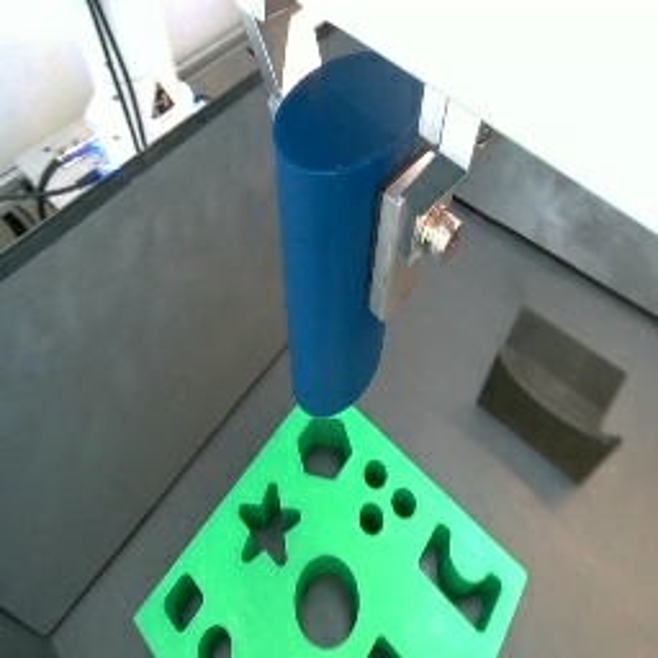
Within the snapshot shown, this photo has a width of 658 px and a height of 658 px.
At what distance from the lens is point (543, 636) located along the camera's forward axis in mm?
354

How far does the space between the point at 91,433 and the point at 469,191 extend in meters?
0.552

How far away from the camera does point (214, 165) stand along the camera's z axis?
446 millimetres

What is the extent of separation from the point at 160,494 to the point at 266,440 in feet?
0.377

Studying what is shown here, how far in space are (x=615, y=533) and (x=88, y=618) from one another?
1.662ft

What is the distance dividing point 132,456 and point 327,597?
0.215 metres

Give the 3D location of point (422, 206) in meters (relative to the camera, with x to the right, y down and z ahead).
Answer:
(0.029, -0.027, 0.117)

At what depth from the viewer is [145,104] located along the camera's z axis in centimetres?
53.4

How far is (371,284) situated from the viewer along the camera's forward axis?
142 millimetres

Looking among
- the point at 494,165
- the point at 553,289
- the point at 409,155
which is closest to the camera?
the point at 409,155

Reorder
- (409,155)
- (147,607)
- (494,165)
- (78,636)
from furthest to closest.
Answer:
(494,165) → (78,636) → (147,607) → (409,155)

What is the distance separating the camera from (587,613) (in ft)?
1.185

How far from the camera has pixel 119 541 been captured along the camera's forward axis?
390 mm

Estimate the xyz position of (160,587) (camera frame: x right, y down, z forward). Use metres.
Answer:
(-0.133, 0.159, 0.331)

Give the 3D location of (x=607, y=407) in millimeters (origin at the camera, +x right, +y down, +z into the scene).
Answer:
(319, 63, 443)

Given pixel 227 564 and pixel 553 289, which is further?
pixel 553 289

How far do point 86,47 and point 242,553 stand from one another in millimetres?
494

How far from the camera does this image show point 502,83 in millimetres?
73

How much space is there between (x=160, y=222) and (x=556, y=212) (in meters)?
0.513

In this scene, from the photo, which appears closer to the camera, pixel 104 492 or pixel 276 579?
pixel 276 579

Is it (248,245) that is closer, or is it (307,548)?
(307,548)

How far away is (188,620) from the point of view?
35.8 centimetres

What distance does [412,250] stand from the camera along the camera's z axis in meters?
0.123
